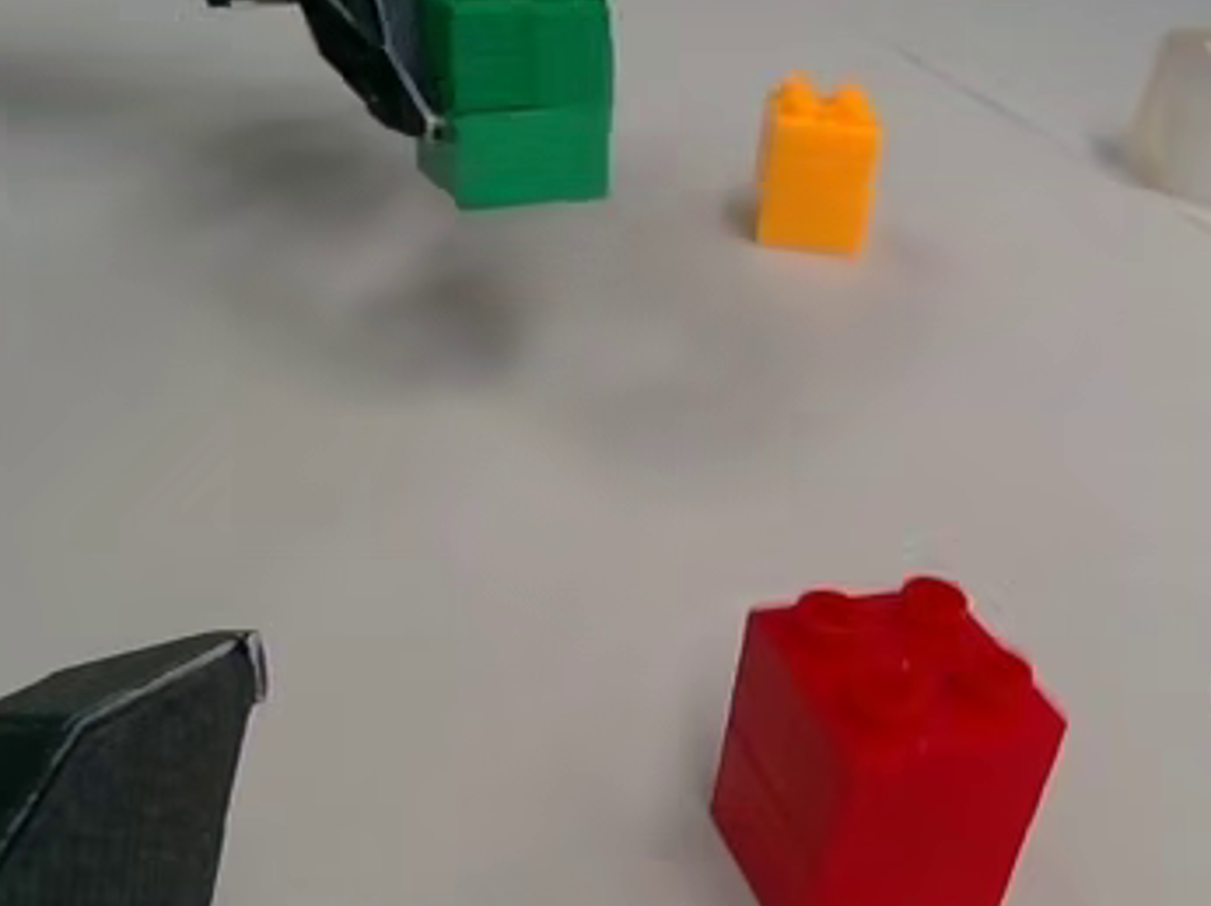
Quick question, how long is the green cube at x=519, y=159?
roughly 38 millimeters
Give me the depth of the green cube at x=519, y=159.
roughly 277 millimeters
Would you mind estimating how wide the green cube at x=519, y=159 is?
roughly 18 millimeters
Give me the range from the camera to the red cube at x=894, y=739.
roughly 163 millimeters
